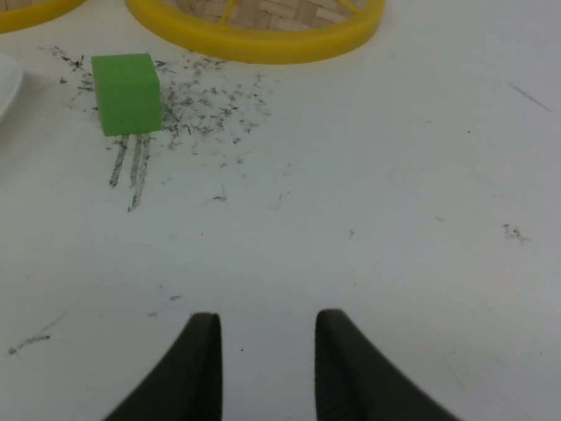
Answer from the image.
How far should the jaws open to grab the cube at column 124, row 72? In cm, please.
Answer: roughly 3.6 cm
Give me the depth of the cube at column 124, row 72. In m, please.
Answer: Maybe 0.327 m.
